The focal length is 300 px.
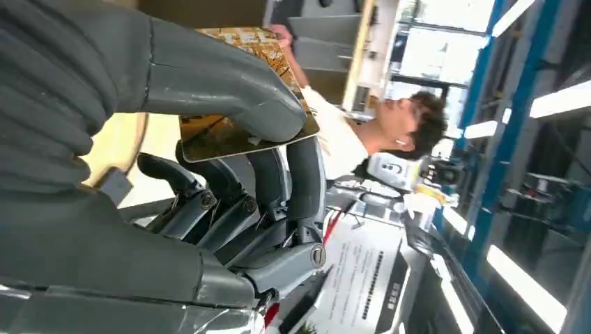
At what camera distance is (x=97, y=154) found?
0.451 meters
